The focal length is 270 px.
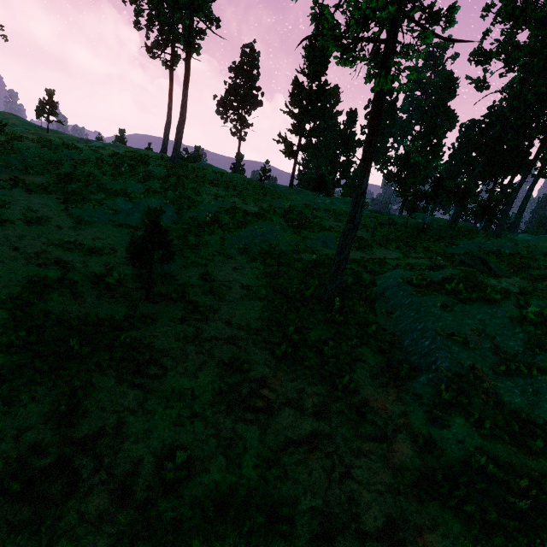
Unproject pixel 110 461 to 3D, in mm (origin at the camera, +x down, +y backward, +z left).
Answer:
(3577, -5191, 3091)

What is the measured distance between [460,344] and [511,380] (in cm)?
156

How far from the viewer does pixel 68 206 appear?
16.4 m

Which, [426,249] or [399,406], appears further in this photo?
[426,249]

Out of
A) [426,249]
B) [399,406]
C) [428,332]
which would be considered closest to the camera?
[399,406]

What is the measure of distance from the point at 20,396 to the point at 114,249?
921 centimetres

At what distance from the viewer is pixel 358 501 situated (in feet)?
17.9

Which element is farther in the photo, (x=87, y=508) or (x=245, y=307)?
(x=245, y=307)

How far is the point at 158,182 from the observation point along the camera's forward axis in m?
22.9

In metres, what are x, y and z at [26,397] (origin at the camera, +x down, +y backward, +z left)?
(2.63, -5.82, 5.27)

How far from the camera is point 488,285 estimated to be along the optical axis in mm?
12234

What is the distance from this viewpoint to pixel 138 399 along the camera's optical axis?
6562mm

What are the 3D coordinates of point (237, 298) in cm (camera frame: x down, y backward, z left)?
(113, -1230, 163)

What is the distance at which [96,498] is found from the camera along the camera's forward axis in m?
4.63

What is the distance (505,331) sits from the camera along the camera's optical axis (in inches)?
374

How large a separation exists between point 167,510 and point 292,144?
4799 centimetres

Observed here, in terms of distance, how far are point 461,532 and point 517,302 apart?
29.1 feet

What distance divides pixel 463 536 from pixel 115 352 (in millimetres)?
8761

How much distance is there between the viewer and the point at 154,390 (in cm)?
692

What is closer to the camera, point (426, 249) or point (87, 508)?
point (87, 508)

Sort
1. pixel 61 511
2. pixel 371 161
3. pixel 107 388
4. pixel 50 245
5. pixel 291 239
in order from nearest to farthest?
pixel 61 511, pixel 107 388, pixel 371 161, pixel 50 245, pixel 291 239

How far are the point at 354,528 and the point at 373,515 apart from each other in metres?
0.50

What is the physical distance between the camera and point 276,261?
681 inches
